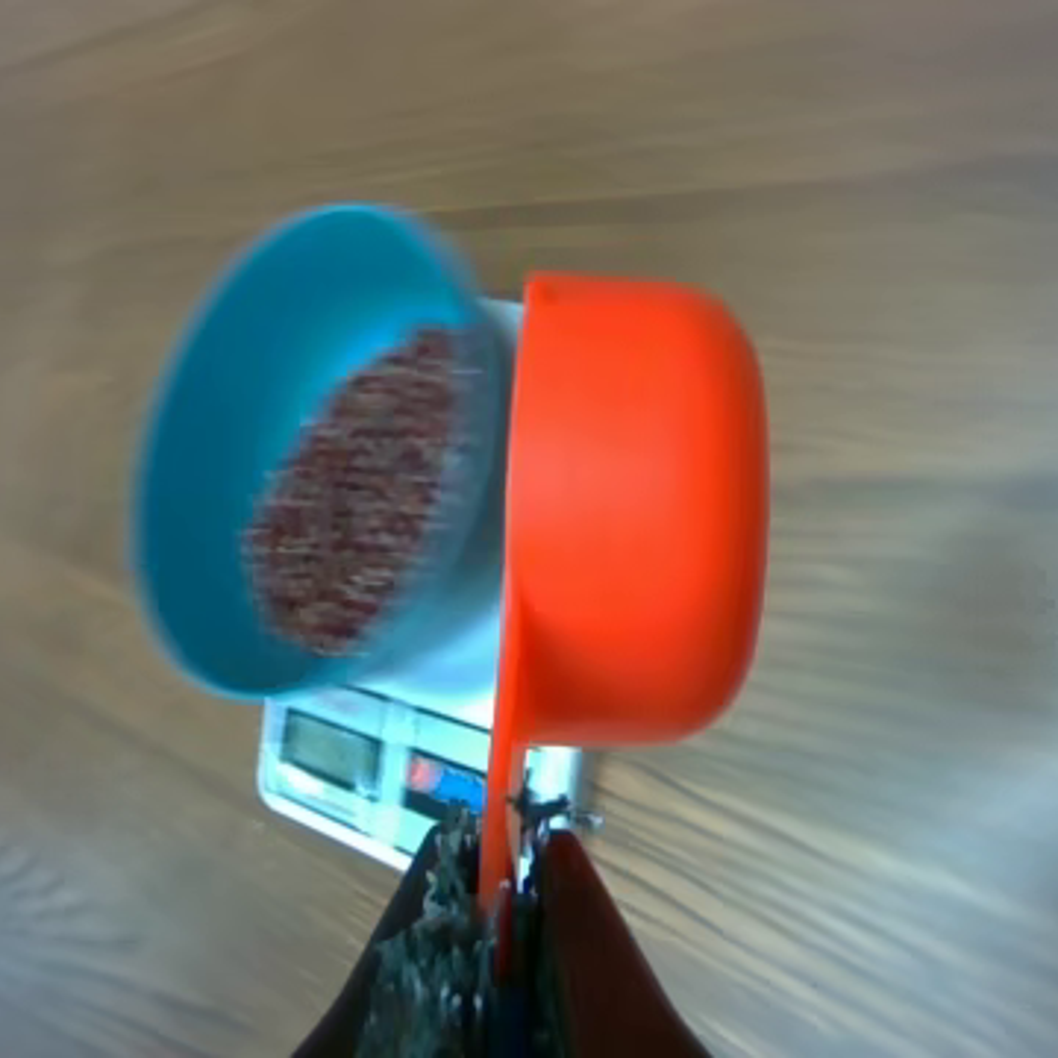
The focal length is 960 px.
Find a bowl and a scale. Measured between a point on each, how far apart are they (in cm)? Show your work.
Bowl: at (348, 277), depth: about 35.4 cm
Scale: at (374, 747), depth: about 37.4 cm
Offset across the image: about 17.9 cm
Depth offset = 37.4 - 35.4 = 2.0 cm
Distance = sqrt(offset across the image^2 + depth offset^2) = sqrt(17.9^2 + 2.0^2) = 18.0 cm
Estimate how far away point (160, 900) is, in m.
0.460
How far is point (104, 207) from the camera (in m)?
0.648
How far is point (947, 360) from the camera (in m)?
0.298
